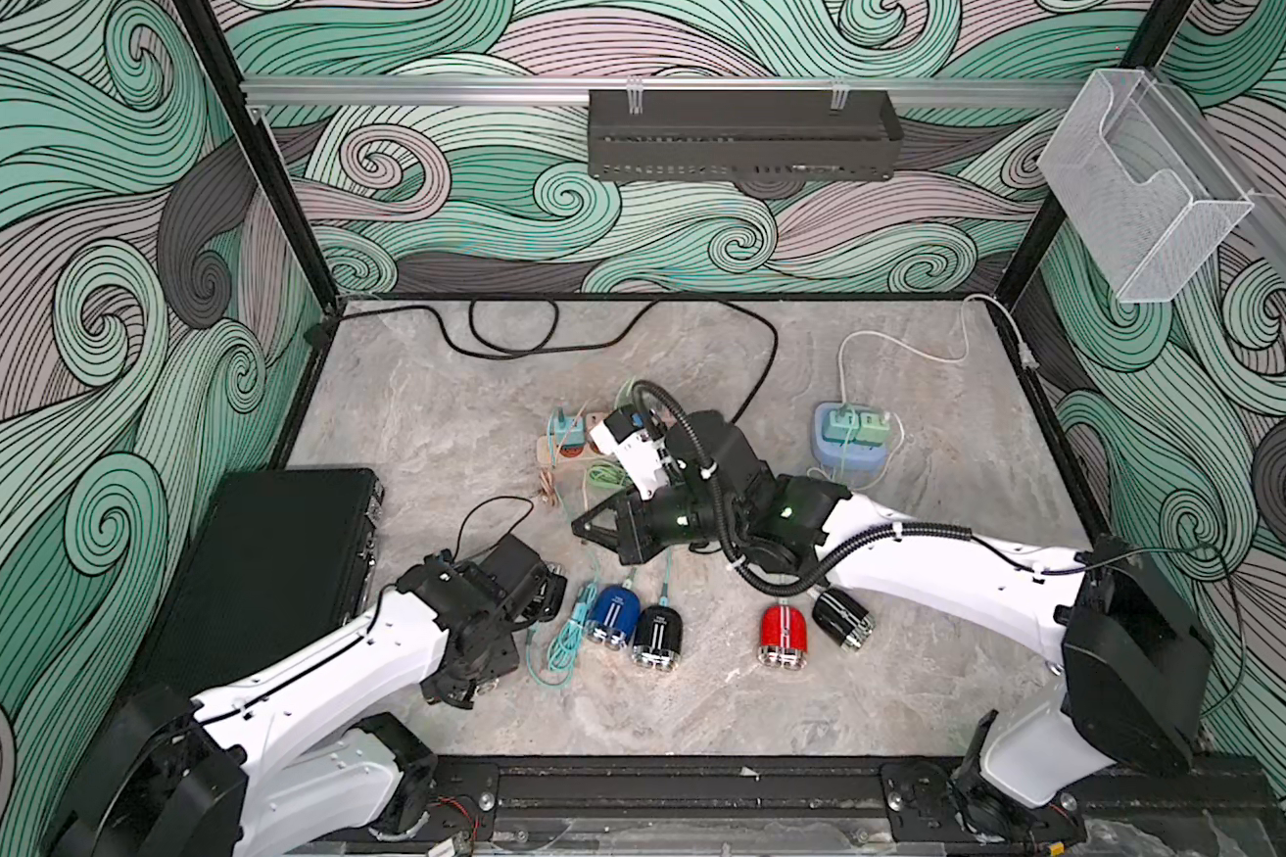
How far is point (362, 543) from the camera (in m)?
0.901
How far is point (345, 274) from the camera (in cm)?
124.6
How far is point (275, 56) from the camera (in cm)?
95.1
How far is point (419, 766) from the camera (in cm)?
64.9
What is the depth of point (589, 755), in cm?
78.7
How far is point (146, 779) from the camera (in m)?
0.460
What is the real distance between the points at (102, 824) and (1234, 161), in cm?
116.3
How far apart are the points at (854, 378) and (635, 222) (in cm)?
42.9
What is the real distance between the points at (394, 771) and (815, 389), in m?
0.762
